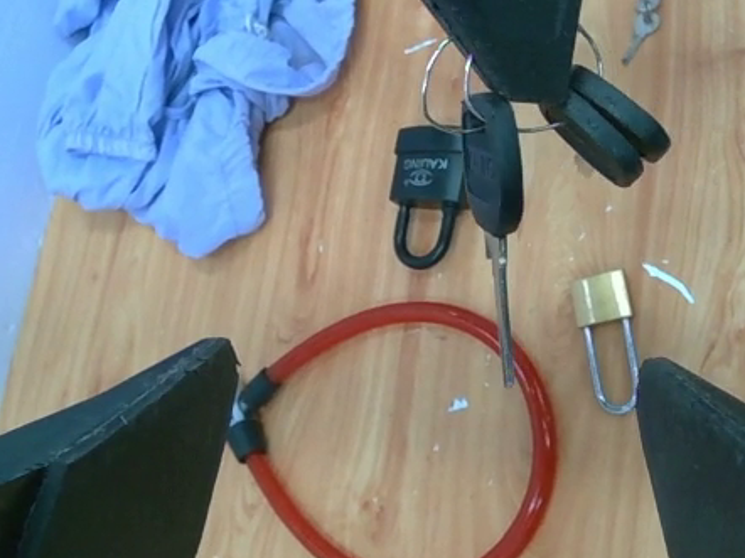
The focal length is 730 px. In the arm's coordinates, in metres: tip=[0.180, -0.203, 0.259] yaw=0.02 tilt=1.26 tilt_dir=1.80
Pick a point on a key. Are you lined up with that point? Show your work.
Key: at (491, 135)
Spot straight below the gripper: (715, 456)
Error right in the image ≈ 0.022 m (measured parallel to the ground, though from here the point appears left of the landing spot)
Error up in the image ≈ 0.040 m
Image right, in the arm's axes = (cos(yaw), sin(yaw)) = (cos(0.02), sin(0.02)) = (1.000, 0.020)
Image up, in the arm's axes = (-sin(yaw), cos(yaw)) = (-0.020, 1.000)
Move = error right · image right + error up · image up = 0.022 · (1.000, 0.020) + 0.040 · (-0.020, 1.000) = (0.021, 0.040) m
Goal = tip + move = (0.180, -0.203) + (0.021, 0.040) = (0.201, -0.163) m
Distance to move = √(0.021² + 0.040²) = 0.045 m
Lined up (within 0.02 m)? 0.045 ≥ 0.02, so no
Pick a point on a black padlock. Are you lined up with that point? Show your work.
Black padlock: at (427, 186)
Spot straight below the gripper: (715, 456)
Error right in the image ≈ -0.145 m
Error up in the image ≈ 0.162 m
Image right, in the arm's axes = (cos(yaw), sin(yaw)) = (cos(0.02), sin(0.02)) = (1.000, 0.020)
Image up, in the arm's axes = (-sin(yaw), cos(yaw)) = (-0.020, 1.000)
Move = error right · image right + error up · image up = -0.145 · (1.000, 0.020) + 0.162 · (-0.020, 1.000) = (-0.148, 0.159) m
Goal = tip + move = (0.180, -0.203) + (-0.148, 0.159) = (0.032, -0.044) m
Distance to move = √((-0.148)² + 0.159²) = 0.217 m
Lined up (within 0.02 m)? 0.217 ≥ 0.02, so no
